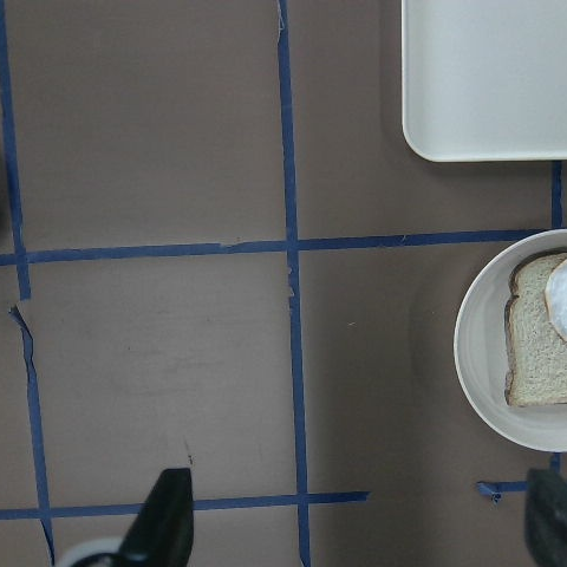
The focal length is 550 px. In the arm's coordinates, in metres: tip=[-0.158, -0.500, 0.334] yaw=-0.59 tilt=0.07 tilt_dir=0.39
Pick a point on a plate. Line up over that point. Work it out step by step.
Plate: at (560, 428)
Going straight down, the gripper lands at: (315, 328)
Gap right in the image ≈ 0.223 m
Gap up in the image ≈ -0.097 m
Image right, in the arm's axes = (cos(yaw), sin(yaw)) = (cos(-0.59), sin(-0.59)) = (0.831, -0.556)
Image up, in the arm's axes = (-sin(yaw), cos(yaw)) = (0.556, 0.831)
Move = gap right × image right + gap up × image up = 0.223 × (0.831, -0.556) + (-0.097) × (0.556, 0.831) = (0.131, -0.205) m
New position = tip + move = (-0.158, -0.500) + (0.131, -0.205) = (-0.027, -0.705) m
Distance to move = √(0.131² + (-0.205)²) = 0.243 m
Lined up to begin with (within 0.02 m)? 0.243 ≥ 0.02, so no
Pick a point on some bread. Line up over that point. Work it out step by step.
Bread: at (549, 371)
Going straight down, the gripper lands at: (315, 328)
Gap right in the image ≈ 0.209 m
Gap up in the image ≈ -0.042 m
Image right, in the arm's axes = (cos(yaw), sin(yaw)) = (cos(-0.59), sin(-0.59)) = (0.831, -0.556)
Image up, in the arm's axes = (-sin(yaw), cos(yaw)) = (0.556, 0.831)
Move = gap right × image right + gap up × image up = 0.209 × (0.831, -0.556) + (-0.042) × (0.556, 0.831) = (0.150, -0.151) m
New position = tip + move = (-0.158, -0.500) + (0.150, -0.151) = (-0.008, -0.651) m
Distance to move = √(0.150² + (-0.151)²) = 0.213 m
Lined up to begin with (within 0.02 m)? 0.213 ≥ 0.02, so no
